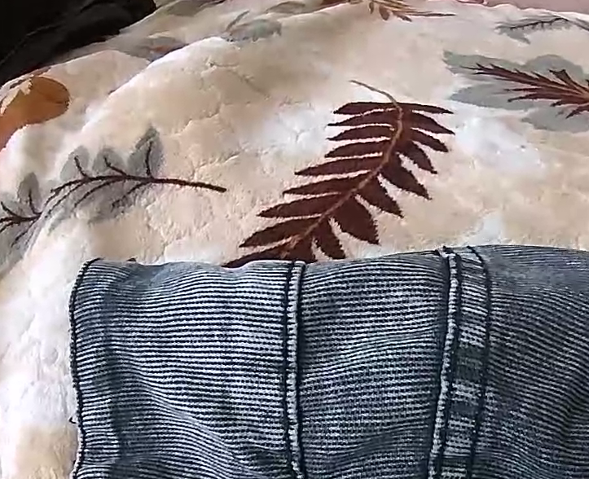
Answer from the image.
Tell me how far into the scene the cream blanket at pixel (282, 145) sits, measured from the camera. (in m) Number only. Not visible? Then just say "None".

0.243

